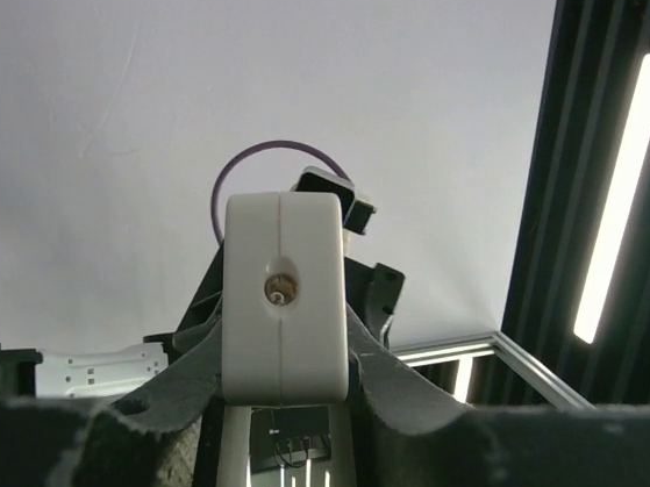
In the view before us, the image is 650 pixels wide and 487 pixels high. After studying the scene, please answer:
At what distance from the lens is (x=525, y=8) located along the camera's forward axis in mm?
802

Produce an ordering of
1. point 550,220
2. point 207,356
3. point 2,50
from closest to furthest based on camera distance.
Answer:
point 207,356 → point 2,50 → point 550,220

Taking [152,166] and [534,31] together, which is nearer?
[152,166]

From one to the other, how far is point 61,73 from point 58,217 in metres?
0.20

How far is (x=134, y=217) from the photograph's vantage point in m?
0.73

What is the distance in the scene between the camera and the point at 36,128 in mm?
642

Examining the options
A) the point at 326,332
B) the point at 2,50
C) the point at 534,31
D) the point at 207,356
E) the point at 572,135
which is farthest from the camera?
the point at 572,135

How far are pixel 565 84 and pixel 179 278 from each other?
2075mm

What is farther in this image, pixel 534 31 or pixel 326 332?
pixel 534 31

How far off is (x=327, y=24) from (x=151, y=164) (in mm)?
323

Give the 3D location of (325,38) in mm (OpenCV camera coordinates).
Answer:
(-1, -296, 724)

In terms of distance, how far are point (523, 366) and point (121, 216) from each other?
2.362ft

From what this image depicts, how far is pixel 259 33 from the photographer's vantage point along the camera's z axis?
2.273ft

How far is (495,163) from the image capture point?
0.90 m

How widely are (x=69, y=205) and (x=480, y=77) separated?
2.186 ft

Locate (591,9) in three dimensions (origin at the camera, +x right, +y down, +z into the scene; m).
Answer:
(1.056, -0.930, 2.035)

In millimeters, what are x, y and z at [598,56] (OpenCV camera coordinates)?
(1120, -770, 2107)

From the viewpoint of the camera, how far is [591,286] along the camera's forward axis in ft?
6.46

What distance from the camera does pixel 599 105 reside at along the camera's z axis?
2.00 m

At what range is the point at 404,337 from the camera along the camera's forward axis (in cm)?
98.2

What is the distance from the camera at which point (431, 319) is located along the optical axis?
0.99 m

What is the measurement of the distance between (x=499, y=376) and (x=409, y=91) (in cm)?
216.0

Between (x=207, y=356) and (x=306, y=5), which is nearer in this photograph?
(x=207, y=356)
